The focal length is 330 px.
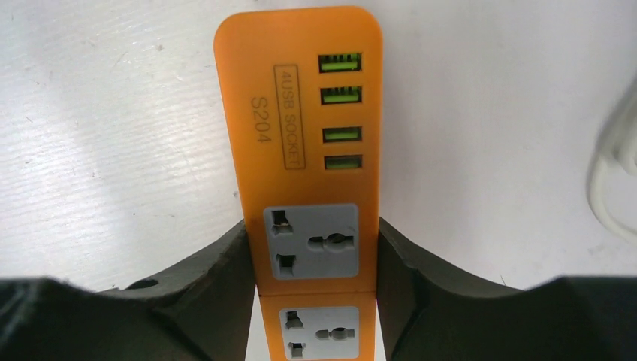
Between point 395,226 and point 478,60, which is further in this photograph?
point 395,226

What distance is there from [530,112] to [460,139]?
0.044 m

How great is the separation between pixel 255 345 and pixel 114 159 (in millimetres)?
159

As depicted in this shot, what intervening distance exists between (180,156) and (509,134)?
0.201 metres

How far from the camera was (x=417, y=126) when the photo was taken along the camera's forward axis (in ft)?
0.638

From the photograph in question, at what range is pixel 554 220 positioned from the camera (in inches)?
8.57

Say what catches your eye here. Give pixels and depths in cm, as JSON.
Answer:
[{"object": "table", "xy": [113, 113], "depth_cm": 18.4}]

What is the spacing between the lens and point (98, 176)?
19.4cm

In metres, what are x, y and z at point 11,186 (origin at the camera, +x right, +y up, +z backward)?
(-0.185, -0.002, -0.194)

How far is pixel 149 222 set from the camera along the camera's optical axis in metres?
0.205

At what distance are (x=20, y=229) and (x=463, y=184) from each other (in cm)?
28.2

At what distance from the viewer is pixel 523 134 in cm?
19.9

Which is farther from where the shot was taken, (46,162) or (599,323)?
(46,162)

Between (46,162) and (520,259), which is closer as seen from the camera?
(46,162)

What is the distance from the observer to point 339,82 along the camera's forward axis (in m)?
0.094

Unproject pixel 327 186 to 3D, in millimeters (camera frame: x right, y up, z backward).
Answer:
(3, -1, -108)

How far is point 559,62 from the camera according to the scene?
0.612 ft

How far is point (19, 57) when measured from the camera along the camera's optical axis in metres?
0.173
